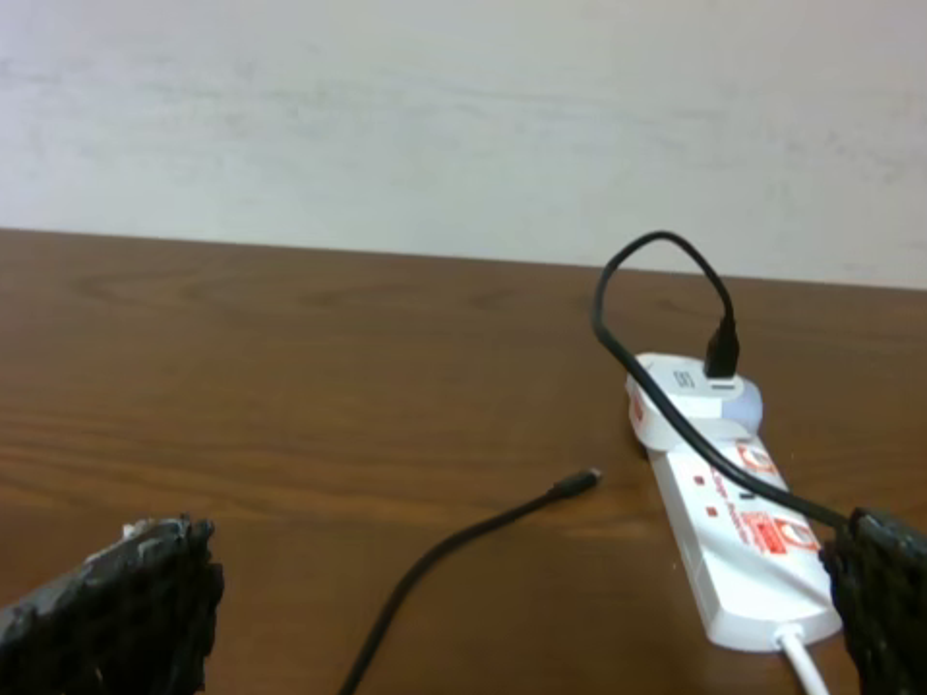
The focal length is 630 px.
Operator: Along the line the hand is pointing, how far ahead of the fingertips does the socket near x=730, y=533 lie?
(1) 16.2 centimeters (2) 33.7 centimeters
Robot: 1
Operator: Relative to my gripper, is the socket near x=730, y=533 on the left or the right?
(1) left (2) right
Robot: 2
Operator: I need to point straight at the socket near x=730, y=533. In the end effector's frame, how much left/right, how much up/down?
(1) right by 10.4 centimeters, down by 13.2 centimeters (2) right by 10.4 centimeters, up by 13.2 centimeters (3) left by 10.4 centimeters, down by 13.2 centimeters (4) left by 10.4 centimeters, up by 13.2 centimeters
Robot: 1
